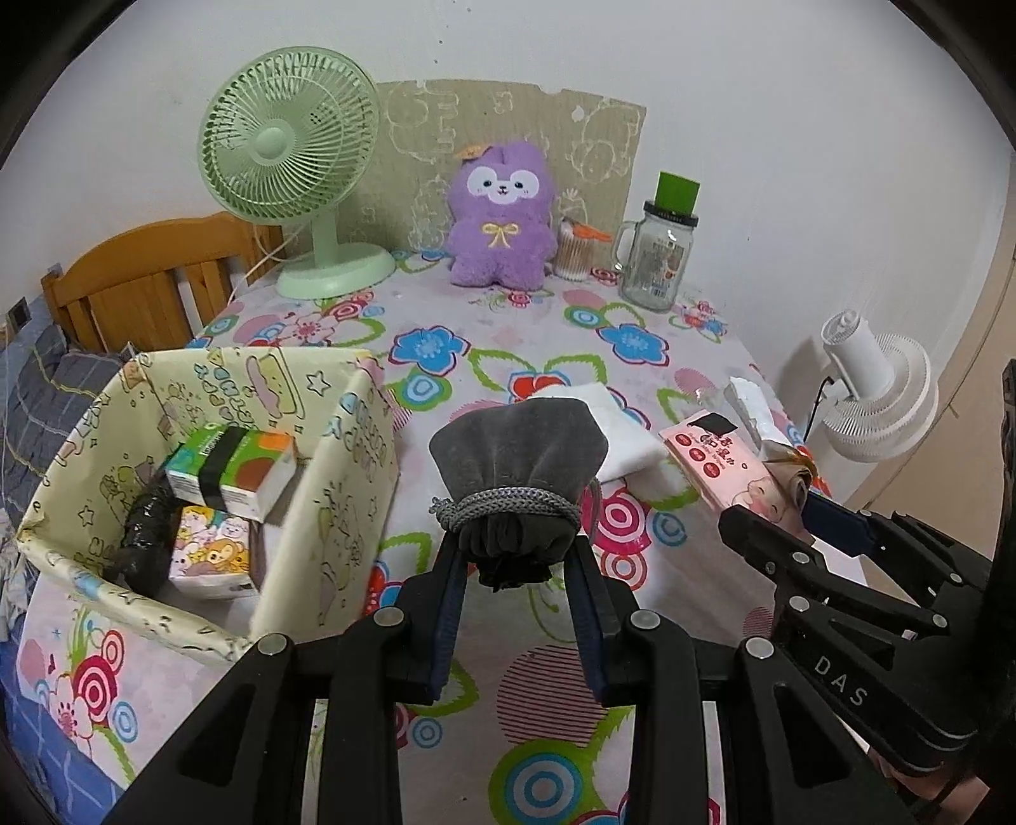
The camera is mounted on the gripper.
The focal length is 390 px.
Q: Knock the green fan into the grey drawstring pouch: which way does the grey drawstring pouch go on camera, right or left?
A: Right.
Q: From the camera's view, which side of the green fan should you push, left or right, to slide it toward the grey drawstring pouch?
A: Left.
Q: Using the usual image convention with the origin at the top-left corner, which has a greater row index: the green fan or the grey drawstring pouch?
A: The grey drawstring pouch.
